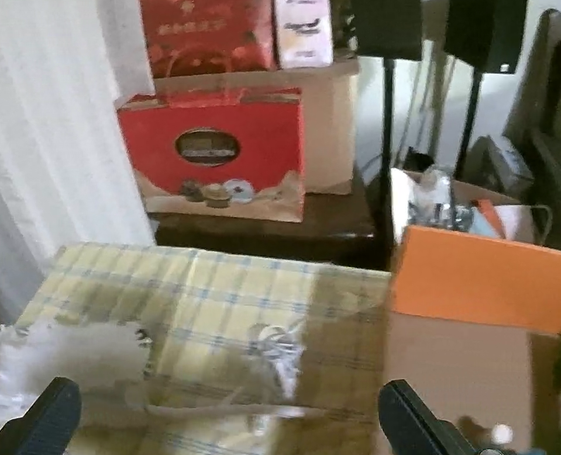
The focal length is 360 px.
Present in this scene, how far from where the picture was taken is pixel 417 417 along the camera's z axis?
7.9 cm

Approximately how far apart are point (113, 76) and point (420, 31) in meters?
0.579

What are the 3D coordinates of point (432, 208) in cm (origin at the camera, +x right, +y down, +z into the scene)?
(27.8, -4.0, 62.0)

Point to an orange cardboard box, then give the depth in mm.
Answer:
(501, 285), 263 mm

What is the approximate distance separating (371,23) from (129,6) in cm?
43.1

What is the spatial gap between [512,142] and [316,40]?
0.673m

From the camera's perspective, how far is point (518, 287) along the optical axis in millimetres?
260

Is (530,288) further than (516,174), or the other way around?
(516,174)

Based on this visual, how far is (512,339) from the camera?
0.277 metres

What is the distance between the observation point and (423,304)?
0.295 m

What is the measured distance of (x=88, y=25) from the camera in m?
0.380

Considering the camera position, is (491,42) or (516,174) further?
(516,174)

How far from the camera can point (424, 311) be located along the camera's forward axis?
299mm

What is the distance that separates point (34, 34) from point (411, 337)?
0.505 metres

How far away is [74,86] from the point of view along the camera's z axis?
0.392 meters

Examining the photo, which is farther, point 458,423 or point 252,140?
point 252,140

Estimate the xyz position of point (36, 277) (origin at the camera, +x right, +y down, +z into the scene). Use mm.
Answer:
(-338, 62, 416)

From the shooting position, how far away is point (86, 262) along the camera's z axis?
14.41 inches
